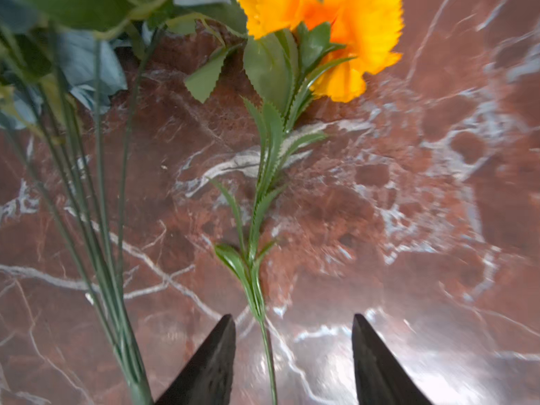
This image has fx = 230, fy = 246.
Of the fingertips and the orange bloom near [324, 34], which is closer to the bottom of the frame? the fingertips
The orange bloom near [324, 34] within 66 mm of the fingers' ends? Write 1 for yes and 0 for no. 0
